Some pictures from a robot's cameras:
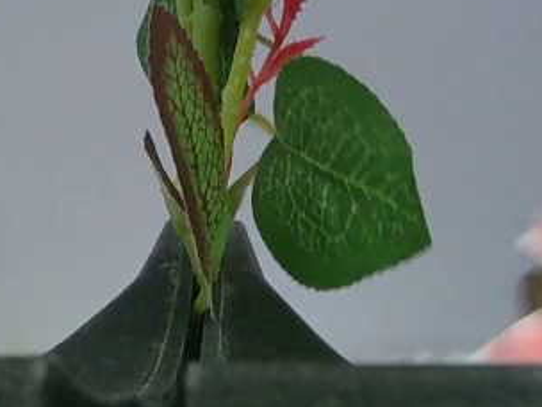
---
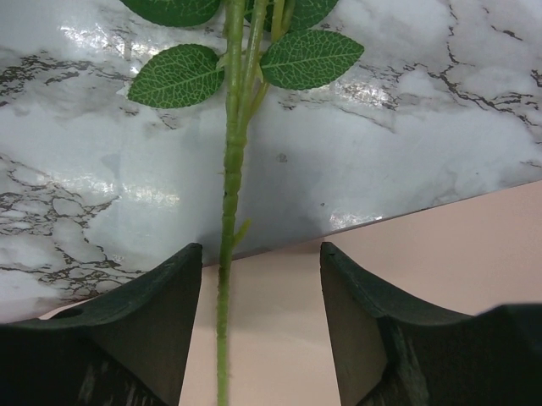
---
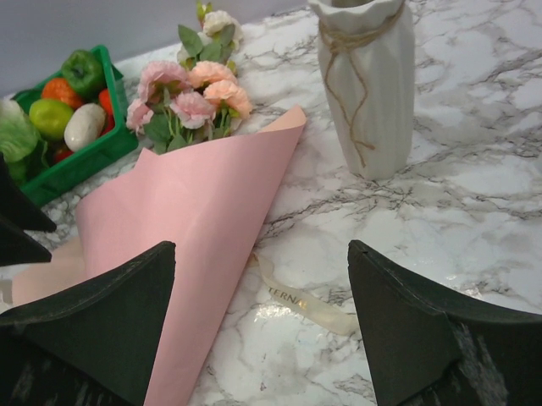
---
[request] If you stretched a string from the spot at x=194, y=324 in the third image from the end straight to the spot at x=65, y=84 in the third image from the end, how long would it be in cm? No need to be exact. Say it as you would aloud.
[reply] forty-five centimetres
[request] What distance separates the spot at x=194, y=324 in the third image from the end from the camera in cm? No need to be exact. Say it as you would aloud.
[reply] nine centimetres
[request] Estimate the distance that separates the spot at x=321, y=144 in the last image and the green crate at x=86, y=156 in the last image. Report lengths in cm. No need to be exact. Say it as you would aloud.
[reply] thirty-eight centimetres
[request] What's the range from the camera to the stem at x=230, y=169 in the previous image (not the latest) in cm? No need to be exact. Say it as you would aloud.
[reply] thirteen centimetres
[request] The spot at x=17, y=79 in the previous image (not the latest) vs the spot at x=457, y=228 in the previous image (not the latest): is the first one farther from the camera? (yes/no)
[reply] no
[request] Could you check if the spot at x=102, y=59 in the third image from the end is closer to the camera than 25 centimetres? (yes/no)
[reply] no
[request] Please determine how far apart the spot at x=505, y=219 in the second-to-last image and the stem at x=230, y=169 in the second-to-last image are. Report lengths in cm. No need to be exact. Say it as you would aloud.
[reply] thirteen centimetres
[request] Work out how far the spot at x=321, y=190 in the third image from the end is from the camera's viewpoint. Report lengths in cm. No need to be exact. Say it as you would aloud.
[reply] thirteen centimetres
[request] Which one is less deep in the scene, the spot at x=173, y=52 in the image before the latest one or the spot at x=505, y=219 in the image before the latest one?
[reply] the spot at x=173, y=52 in the image before the latest one
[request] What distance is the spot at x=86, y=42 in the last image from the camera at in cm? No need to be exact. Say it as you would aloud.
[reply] sixty-seven centimetres
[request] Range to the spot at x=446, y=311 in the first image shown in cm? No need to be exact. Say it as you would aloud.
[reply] seventy-three centimetres
